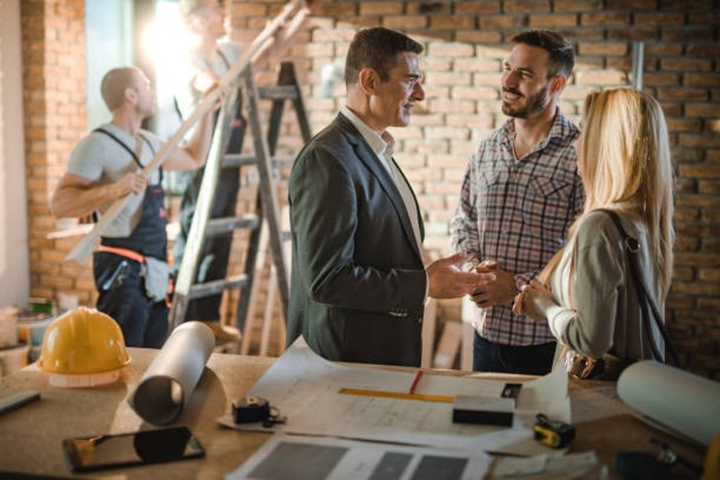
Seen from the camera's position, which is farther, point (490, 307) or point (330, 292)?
point (490, 307)

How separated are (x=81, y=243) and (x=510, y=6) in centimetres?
271

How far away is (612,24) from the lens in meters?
4.32

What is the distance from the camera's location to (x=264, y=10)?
15.5 ft

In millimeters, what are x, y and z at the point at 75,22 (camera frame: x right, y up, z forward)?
(-1774, 1355, 4824)

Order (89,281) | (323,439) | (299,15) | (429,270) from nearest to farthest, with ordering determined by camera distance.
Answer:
(323,439) < (429,270) < (299,15) < (89,281)

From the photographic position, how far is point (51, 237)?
187 inches

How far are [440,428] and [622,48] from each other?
3500 millimetres

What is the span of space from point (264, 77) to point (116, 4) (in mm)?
1135

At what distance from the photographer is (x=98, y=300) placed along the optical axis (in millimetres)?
3375

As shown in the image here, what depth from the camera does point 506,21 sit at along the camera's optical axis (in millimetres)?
4441

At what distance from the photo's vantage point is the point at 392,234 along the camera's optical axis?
7.01ft

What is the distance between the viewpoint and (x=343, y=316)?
6.86 ft

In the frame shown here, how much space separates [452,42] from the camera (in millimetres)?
4531

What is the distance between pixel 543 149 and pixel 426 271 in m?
0.82

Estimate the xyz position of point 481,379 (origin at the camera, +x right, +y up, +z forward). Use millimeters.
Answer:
(270, -311, 1720)

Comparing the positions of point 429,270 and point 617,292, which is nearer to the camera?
point 617,292

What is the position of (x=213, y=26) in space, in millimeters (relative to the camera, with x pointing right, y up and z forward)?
(-788, 1154, 4172)

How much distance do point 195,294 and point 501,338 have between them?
66.7 inches

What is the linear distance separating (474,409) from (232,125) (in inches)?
107

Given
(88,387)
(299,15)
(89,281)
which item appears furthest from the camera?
(89,281)

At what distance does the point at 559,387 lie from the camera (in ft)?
5.17
